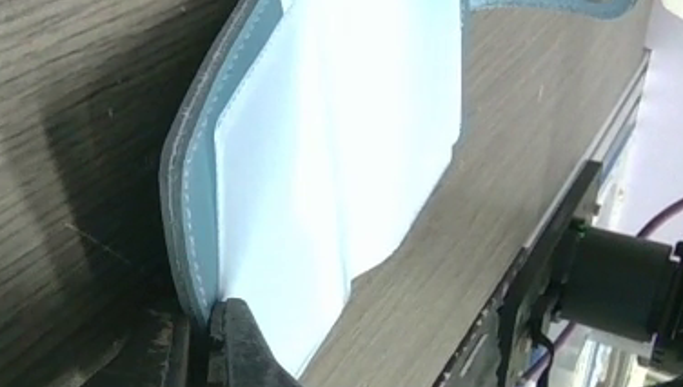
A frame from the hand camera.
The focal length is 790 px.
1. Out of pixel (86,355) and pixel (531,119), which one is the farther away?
Pixel (531,119) is farther.
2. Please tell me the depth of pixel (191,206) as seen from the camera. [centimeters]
That's 12.4 cm.
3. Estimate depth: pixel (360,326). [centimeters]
It's 25.6 cm away.
